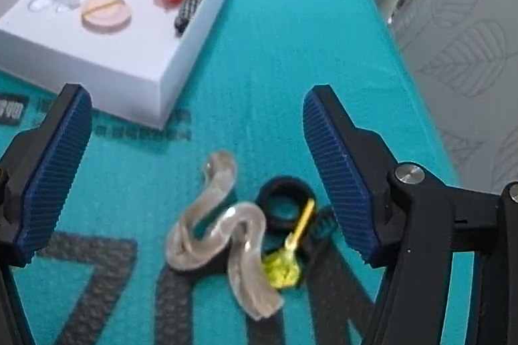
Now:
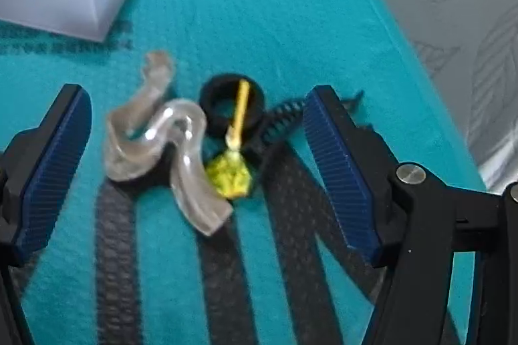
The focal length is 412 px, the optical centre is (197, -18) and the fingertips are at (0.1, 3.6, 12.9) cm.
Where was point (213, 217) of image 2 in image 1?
[264, 304]
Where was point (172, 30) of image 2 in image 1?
[229, 123]
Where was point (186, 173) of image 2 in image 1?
[243, 264]
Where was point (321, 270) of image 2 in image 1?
out of view
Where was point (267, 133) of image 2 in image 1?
[315, 231]
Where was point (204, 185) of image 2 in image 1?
[260, 277]
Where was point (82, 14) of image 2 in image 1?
[146, 104]
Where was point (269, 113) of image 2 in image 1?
[318, 213]
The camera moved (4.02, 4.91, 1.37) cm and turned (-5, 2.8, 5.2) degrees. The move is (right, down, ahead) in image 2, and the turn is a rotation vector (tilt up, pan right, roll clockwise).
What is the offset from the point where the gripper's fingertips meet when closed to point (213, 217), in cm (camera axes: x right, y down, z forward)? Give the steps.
Same point in image 1: (264, 304)
Lens distortion: too large to triangulate
Depth by eye ~ 18.4 cm
Right of the camera ~ 0.8 cm
Down from the camera ~ 11.9 cm
Offset = (right, down, depth) - fingertips = (0.8, 11.9, 18.4) - (0.1, 3.6, 12.9) = (0.7, 8.3, 5.5) cm
Between the fingers? no
